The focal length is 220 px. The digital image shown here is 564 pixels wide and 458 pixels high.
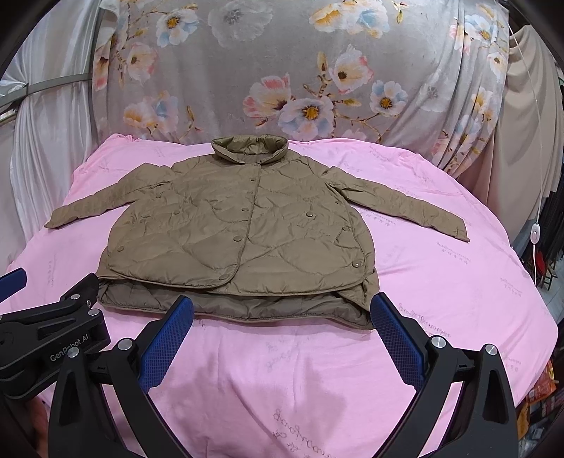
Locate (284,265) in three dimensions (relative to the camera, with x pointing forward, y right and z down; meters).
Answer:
(0.296, 0.002, 0.040)

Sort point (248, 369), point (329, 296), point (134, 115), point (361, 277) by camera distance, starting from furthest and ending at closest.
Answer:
1. point (134, 115)
2. point (361, 277)
3. point (329, 296)
4. point (248, 369)

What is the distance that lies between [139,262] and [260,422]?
260 mm

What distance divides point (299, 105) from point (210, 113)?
343mm

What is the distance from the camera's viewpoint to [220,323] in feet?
0.80

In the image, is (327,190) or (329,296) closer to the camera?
(329,296)

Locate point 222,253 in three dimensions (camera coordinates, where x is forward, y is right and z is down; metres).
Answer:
(0.304, -0.087, 0.024)

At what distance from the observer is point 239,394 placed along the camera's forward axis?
0.601 ft

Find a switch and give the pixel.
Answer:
[535,234]

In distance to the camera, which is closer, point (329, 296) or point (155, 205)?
point (329, 296)

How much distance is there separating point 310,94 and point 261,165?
36.8 cm

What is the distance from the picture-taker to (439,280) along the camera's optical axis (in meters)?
0.32

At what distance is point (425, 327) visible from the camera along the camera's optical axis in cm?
25.2

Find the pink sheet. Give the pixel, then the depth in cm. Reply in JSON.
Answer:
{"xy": [441, 282], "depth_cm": 32.0}

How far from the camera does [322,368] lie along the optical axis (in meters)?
0.21

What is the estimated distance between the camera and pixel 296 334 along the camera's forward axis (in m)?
0.25

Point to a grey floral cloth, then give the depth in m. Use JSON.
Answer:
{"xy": [282, 70], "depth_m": 0.608}

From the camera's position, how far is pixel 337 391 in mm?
189

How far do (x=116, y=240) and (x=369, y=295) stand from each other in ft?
1.41

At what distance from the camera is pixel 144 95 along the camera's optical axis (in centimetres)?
60.1
